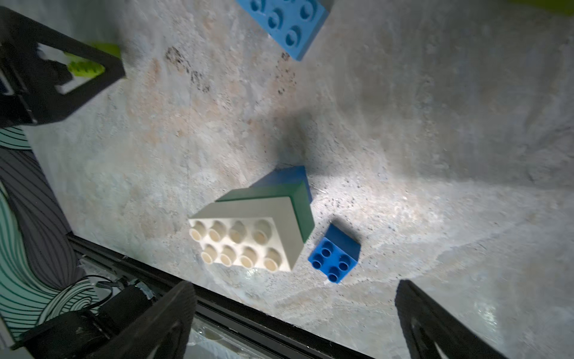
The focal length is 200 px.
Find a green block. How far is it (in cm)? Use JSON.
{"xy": [305, 217], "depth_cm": 12.7}
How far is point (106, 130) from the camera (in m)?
0.276
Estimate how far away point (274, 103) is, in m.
0.163
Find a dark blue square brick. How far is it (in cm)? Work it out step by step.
Pixel: (333, 258)
Opposite edges: (322, 272), (349, 236)
Size in pixels = √((349 − 322)² + (272 − 236)²) = 45 px
Physical size ≈ 3.6 cm
Depth = focal length × physical size / size in pixels = 200 × 3.6 / 45 = 16.0 cm
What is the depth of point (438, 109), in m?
0.121
